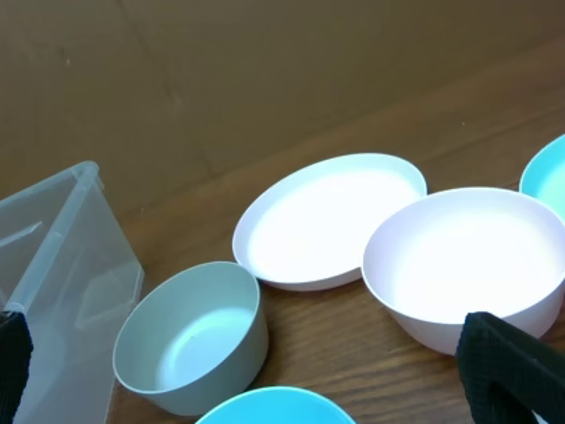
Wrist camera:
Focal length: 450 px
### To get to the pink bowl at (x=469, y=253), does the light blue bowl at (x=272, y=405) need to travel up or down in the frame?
up

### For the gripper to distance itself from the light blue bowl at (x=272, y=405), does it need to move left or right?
left

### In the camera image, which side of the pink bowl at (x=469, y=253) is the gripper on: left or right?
left

